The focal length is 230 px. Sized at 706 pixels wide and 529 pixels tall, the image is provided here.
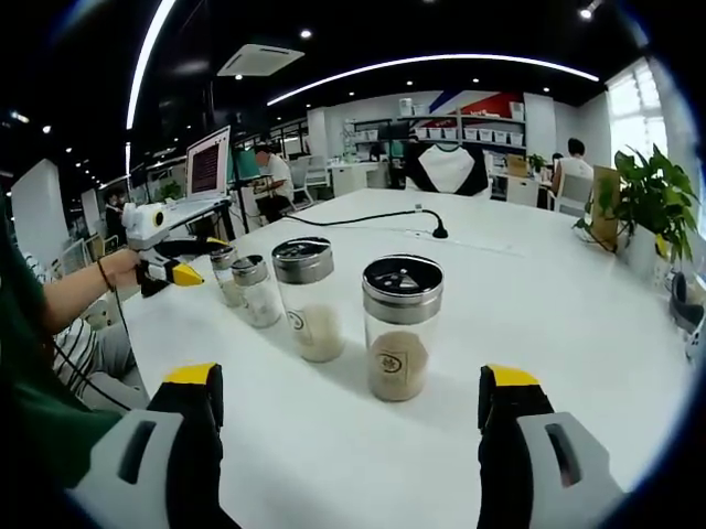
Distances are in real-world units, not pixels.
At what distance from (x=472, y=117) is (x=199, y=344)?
530.6cm

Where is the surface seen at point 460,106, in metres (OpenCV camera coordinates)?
(2.365, -3.414, 3.771)

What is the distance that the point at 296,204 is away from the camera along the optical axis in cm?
240.7

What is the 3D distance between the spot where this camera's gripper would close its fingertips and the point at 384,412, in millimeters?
87

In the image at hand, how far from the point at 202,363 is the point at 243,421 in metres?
0.11

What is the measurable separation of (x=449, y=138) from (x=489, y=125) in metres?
0.95

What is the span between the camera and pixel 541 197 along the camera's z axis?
1.90m

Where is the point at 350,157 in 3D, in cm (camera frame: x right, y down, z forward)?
(-1.7, -199.3, 401.9)

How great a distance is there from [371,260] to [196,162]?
778 millimetres

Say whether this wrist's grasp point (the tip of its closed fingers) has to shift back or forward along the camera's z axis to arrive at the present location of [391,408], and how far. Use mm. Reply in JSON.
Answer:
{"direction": "forward", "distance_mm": 46}

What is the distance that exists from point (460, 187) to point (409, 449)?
1.22 metres

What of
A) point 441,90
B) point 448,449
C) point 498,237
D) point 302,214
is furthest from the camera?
point 441,90

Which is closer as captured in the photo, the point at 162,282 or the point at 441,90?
the point at 162,282

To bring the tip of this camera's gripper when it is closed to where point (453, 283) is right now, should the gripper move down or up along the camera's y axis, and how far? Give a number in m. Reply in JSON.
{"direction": "up", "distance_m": 0.024}

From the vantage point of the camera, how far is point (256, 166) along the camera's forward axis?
1.65 meters

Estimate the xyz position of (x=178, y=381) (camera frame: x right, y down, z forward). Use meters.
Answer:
(-0.076, 0.052, 0.071)

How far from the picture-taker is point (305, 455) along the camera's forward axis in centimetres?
13.5

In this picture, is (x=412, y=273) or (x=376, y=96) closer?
(x=412, y=273)

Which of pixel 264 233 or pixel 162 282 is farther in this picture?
pixel 264 233

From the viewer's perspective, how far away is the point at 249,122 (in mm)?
1647

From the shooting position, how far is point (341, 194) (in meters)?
3.52

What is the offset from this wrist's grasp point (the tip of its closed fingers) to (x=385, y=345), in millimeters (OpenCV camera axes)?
(12, 0, 22)

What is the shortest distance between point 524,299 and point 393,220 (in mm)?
431

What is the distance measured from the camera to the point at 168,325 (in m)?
0.28

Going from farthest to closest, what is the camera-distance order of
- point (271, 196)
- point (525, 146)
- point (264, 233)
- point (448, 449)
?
1. point (525, 146)
2. point (271, 196)
3. point (264, 233)
4. point (448, 449)

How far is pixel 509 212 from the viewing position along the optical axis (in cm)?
69.2

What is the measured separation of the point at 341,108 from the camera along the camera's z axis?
5070 millimetres
